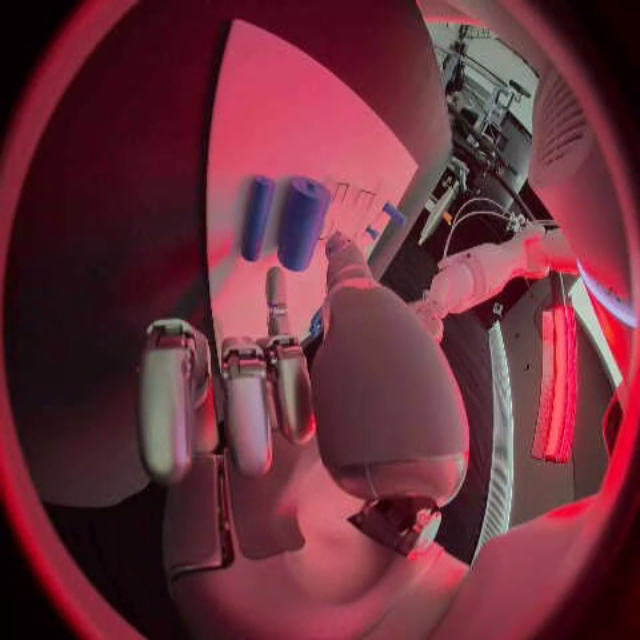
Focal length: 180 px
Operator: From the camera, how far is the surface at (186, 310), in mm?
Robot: In camera coordinates, the surface at (186, 310) has a depth of 125 mm.
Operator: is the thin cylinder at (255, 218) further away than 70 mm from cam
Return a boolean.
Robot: True
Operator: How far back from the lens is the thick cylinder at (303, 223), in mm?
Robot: Seen from the camera, the thick cylinder at (303, 223) lies at a depth of 124 mm.
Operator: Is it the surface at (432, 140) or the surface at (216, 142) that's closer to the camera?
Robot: Of the surface at (432, 140) and the surface at (216, 142), the one in front from the camera's view is the surface at (216, 142).
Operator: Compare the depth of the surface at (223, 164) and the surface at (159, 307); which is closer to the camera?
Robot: Looking at the surface at (223, 164) and the surface at (159, 307), what sits nearer the lens is the surface at (223, 164).
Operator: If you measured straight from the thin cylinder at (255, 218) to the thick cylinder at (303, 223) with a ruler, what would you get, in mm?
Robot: The actual distance between the thin cylinder at (255, 218) and the thick cylinder at (303, 223) is close to 35 mm.
